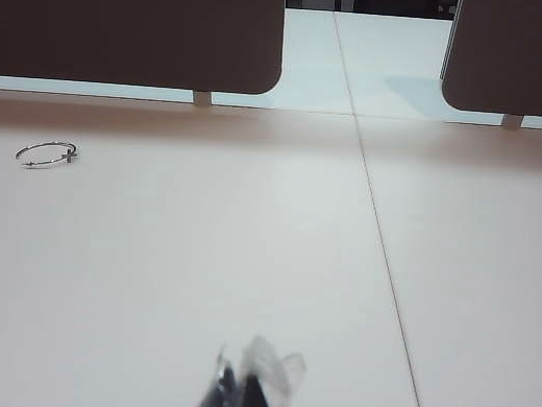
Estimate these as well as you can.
| camera distance the spot at (272, 106) minus the spot at (244, 229) | 24.1 centimeters. |
| line length the spot at (390, 330) to the spot at (272, 106) | 39.6 centimeters. |
| the spot at (116, 268) depth | 34.3 centimeters. |
| estimated depth of the spot at (390, 330) | 30.2 centimeters. |
| depth diff the spot at (15, 244) - the spot at (441, 401) | 10.3 centimeters. |
